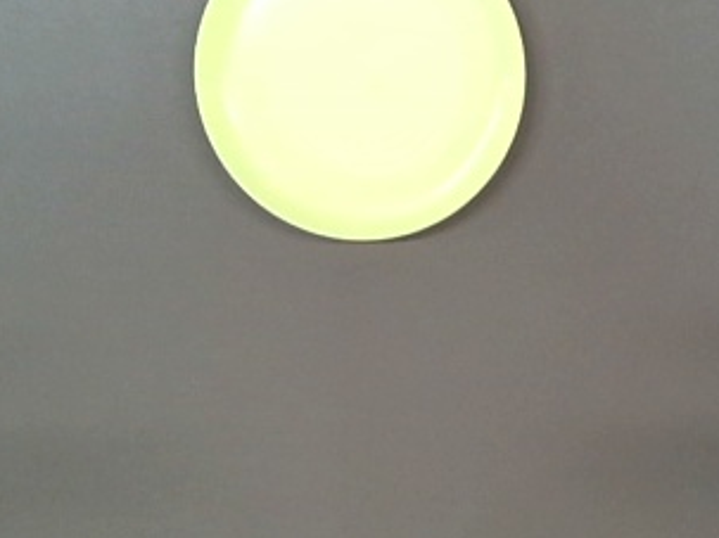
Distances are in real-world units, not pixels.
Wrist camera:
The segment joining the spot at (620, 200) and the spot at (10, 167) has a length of thirty-six centimetres.
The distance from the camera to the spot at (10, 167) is fifty-seven centimetres.
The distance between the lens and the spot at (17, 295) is fifty-eight centimetres.
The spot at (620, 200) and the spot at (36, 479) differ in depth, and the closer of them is the spot at (620, 200).
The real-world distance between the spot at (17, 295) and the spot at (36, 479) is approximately twelve centimetres.
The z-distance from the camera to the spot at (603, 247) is fifty-three centimetres.
